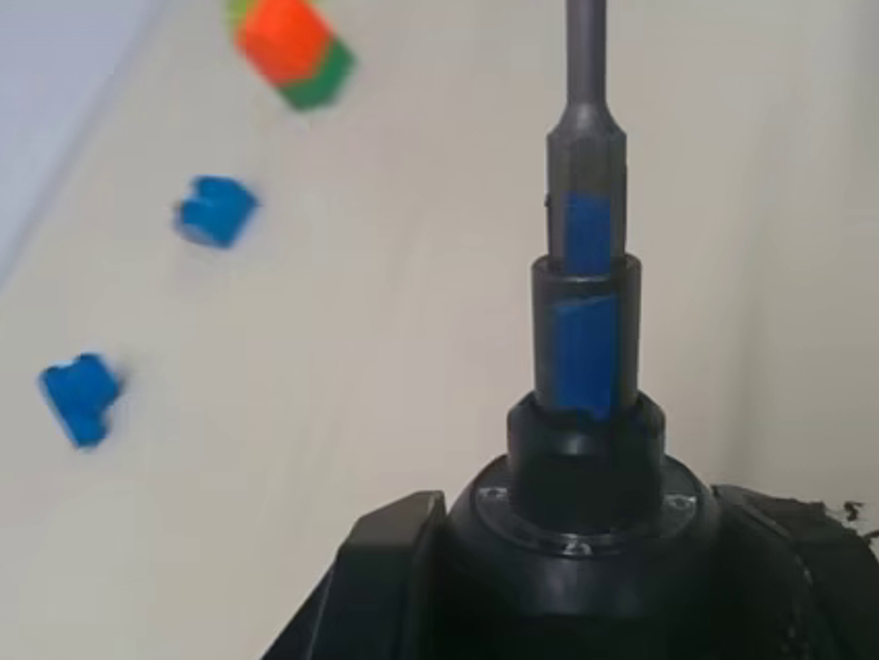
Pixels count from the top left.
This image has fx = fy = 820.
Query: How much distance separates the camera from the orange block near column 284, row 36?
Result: 39.3 cm
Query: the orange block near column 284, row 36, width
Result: 4.6 cm
